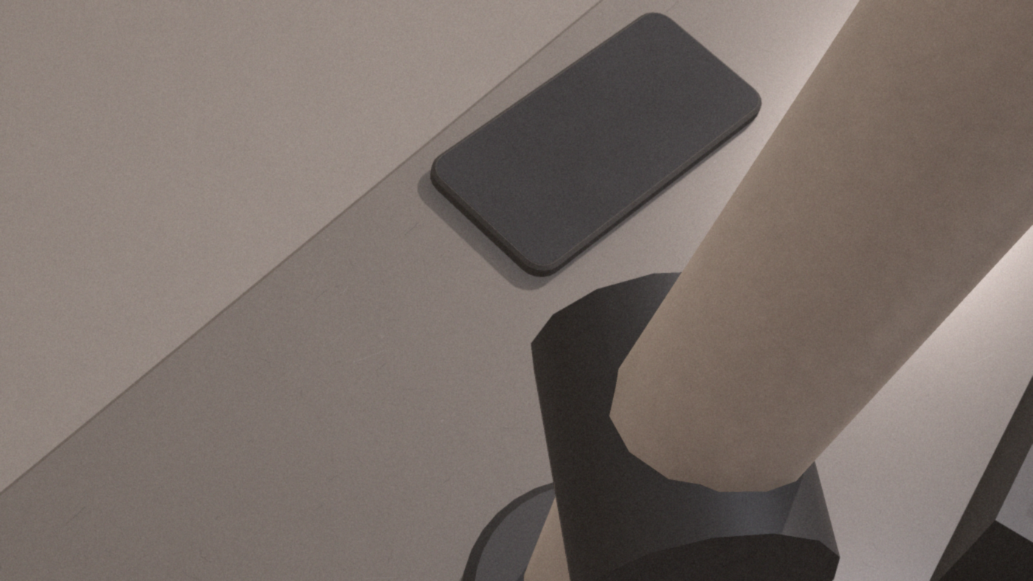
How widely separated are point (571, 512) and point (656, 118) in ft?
0.997

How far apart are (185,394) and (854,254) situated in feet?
1.132

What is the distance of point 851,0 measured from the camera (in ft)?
2.629

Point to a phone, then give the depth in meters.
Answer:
(595, 143), 0.721 meters

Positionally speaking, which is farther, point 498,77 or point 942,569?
point 498,77

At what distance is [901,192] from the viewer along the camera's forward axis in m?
0.340

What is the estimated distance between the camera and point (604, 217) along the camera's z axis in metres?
0.701

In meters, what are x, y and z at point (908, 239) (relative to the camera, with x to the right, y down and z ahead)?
(0.081, -0.010, 0.349)

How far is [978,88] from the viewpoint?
313mm

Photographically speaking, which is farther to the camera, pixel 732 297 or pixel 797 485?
pixel 797 485

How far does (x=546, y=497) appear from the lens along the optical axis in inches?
23.56

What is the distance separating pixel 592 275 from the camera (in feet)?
2.279

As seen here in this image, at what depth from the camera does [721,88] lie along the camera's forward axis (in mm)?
748

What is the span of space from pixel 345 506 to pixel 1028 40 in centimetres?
37.8

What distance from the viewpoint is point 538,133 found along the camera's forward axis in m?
0.719

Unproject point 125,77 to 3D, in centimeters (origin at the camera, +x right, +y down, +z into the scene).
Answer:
(-39.3, -21.4, 169.2)

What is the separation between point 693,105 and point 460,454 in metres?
0.201
